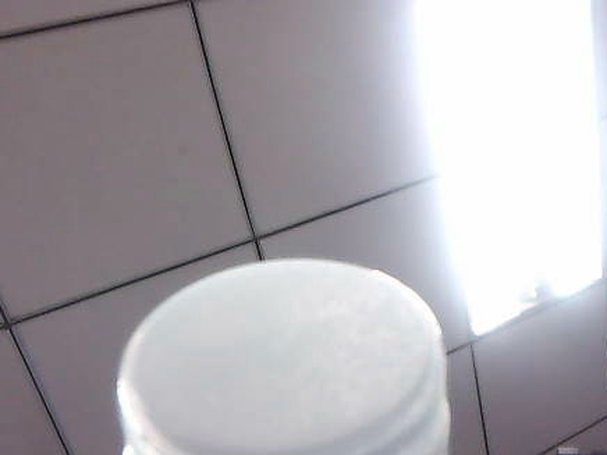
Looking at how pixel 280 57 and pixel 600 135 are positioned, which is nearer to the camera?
pixel 280 57

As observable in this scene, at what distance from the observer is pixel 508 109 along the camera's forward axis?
1.81 meters

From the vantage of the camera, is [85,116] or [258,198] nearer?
[85,116]

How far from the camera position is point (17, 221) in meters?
1.44

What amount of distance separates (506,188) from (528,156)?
12.0 cm

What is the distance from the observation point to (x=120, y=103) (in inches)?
57.10

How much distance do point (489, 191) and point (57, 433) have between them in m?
1.32

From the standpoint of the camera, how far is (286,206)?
64.90 inches

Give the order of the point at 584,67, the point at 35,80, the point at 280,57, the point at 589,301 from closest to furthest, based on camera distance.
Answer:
the point at 35,80 < the point at 280,57 < the point at 584,67 < the point at 589,301

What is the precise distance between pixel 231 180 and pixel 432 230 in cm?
61.6

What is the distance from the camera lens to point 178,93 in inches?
58.49

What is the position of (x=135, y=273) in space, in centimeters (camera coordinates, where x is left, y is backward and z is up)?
(39.7, -155.6, -11.0)

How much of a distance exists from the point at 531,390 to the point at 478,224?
667 millimetres

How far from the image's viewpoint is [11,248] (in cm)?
145.4

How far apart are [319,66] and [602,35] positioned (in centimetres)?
92.4

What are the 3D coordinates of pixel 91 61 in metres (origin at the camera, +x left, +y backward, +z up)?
(0.450, -1.411, 0.354)

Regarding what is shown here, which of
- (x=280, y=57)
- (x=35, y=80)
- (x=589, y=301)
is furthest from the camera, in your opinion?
(x=589, y=301)

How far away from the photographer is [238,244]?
63.93 inches

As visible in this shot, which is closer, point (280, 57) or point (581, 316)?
point (280, 57)

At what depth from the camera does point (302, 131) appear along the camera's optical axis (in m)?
1.61

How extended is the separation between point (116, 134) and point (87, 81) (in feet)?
0.41

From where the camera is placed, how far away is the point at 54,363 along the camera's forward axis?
1.55 meters

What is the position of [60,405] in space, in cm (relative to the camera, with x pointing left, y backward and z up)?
(57.5, -157.7, -42.5)
